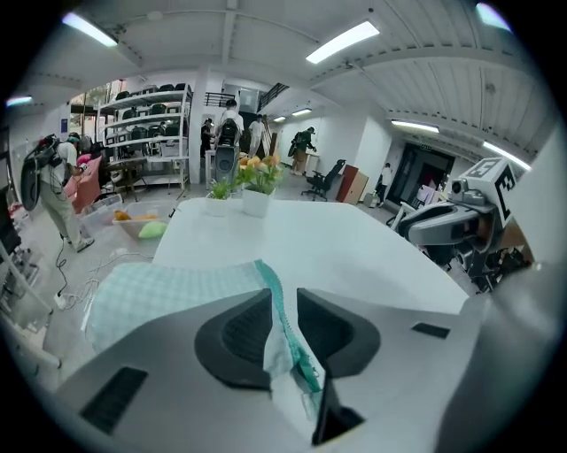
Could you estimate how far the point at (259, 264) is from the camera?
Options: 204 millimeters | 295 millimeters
204 millimeters
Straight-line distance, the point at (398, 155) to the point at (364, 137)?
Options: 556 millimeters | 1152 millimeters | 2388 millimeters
2388 millimeters
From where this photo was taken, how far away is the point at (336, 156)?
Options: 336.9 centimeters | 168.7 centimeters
336.9 centimeters
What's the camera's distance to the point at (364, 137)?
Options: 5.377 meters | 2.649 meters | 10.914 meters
2.649 meters
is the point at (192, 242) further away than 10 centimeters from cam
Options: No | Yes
Yes
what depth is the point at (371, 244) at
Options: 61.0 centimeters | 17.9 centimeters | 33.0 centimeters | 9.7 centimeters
33.0 centimeters
